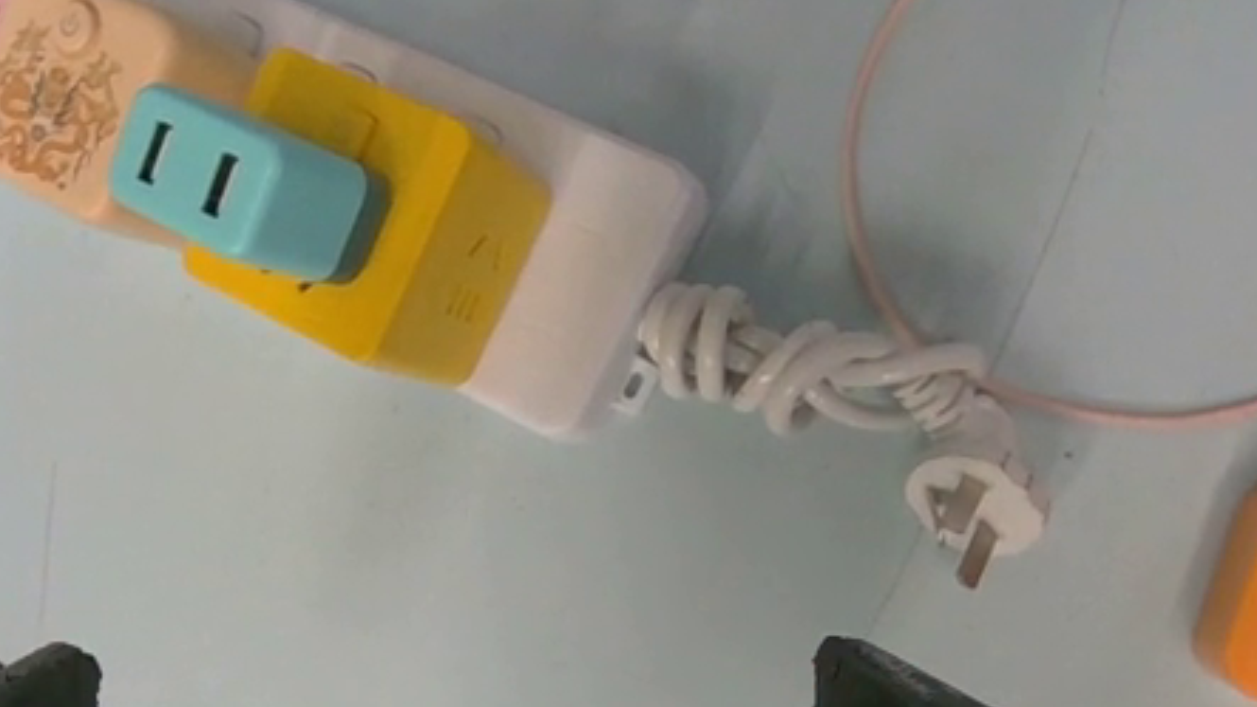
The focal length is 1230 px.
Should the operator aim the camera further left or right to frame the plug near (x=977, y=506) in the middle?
Right

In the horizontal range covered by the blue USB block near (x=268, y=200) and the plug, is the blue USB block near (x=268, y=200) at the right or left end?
Left

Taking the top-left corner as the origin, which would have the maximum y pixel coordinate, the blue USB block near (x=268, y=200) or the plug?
The plug

